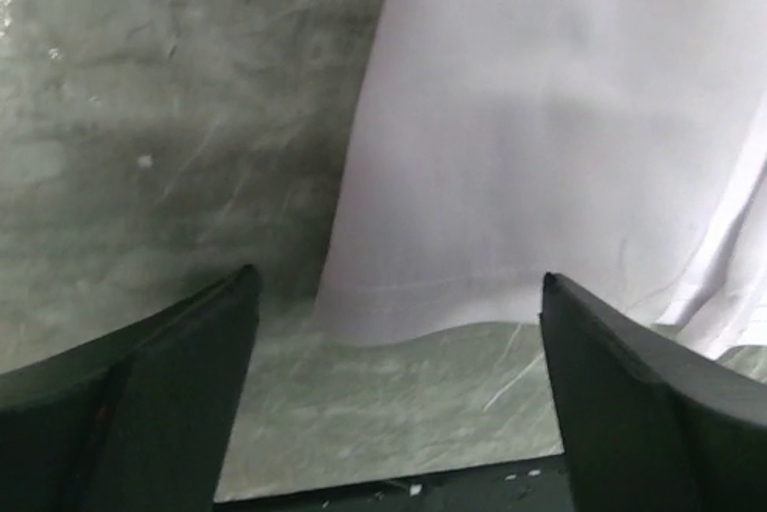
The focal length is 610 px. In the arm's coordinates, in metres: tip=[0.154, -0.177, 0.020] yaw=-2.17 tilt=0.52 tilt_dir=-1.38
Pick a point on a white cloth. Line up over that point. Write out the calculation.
White cloth: pixel (640, 90)
Where the gripper would land: (378, 253)
Offset right in the picture ~ 0.073 m
Offset up in the picture ~ 0.038 m
Picture right, in the arm's axes = (cos(yaw), sin(yaw)) = (cos(-2.17), sin(-2.17)) = (-0.564, -0.826)
Picture up, in the arm's axes = (-sin(yaw), cos(yaw)) = (0.826, -0.564)
Move = offset right * picture right + offset up * picture up = 0.073 * (-0.564, -0.826) + 0.038 * (0.826, -0.564) = (-0.010, -0.082) m
Target = tip + move = (0.154, -0.177) + (-0.010, -0.082) = (0.144, -0.259) m
Length of the move = sqrt((-0.010)**2 + (-0.082)**2) = 0.083 m
Lined up before moving (within 0.02 m)? 0.083 >= 0.02, so no
